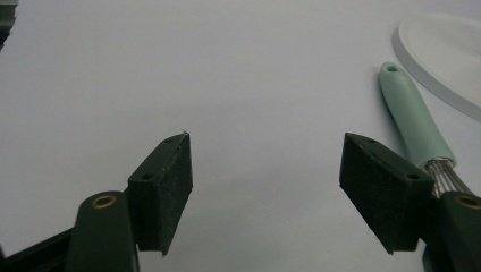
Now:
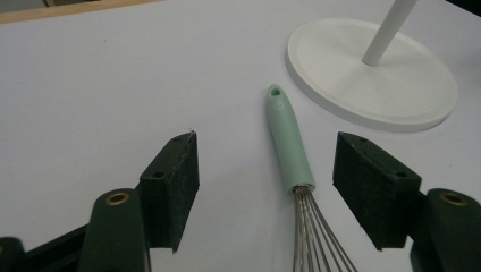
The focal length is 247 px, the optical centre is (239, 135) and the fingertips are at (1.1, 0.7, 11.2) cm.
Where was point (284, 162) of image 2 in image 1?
[411, 135]
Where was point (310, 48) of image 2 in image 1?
[422, 36]
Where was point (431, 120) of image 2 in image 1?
out of view
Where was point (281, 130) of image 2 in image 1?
[406, 104]
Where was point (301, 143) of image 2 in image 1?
[431, 119]
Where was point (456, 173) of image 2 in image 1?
out of view
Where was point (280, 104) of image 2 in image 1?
[404, 79]
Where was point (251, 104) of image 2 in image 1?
[360, 78]
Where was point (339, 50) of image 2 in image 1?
[455, 44]
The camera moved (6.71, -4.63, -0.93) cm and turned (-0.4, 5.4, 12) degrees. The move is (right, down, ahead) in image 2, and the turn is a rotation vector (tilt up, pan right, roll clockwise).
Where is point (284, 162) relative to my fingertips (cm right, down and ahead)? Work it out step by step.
In image 1: (411, 135)
Lens distortion: small
With the camera's turn undone = (411, 135) rotated by (0.4, -5.4, -12) degrees = (375, 102)
Disparity in x = 375 - 284 = 91 px
Pixels from centre = 375 - 239 = 136 px
Depth = (focal length * move right - pixels from centre * move ahead) / disparity = (247 * 6.71 - 136 * (-0.93)) / 91 = (1657.37 - (-126.48)) / 91 = 1783.85 / 91 = 19.6 cm
Right of the camera = (x - centre x) * depth / focal length = (284 - 239) * 19.6 / 247 = 3.6 cm
Down from the camera = (y - centre y) * depth / focal length = (162 - 135) * 19.6 / 247 = 2.1 cm
From the fingertips = (right, down, depth) - fingertips = (3.6, 2.1, 19.6) - (1.1, 0.7, 11.2) = (2.5, 1.4, 8.4) cm
Between the fingers? no
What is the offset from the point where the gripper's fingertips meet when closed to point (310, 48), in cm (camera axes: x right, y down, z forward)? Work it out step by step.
In image 1: (422, 36)
Lens distortion: small
With the camera's turn undone = (422, 36) rotated by (0.4, -5.4, -12) degrees = (366, 8)
Disparity in x = 366 - 310 = 56 px
Pixels from centre = 366 - 239 = 127 px
Depth = (focal length * move right - pixels from centre * move ahead) / disparity = (247 * 6.71 - 127 * (-0.93)) / 56 = (1657.37 - (-118.11)) / 56 = 1775.48 / 56 = 31.7 cm
Right of the camera ~ 9.2 cm
Down from the camera ~ -11.4 cm
From the fingertips = (right, down, depth) - fingertips = (9.2, -11.4, 31.7) - (1.1, 0.7, 11.2) = (8.1, -12.1, 20.5) cm
Between the fingers? no
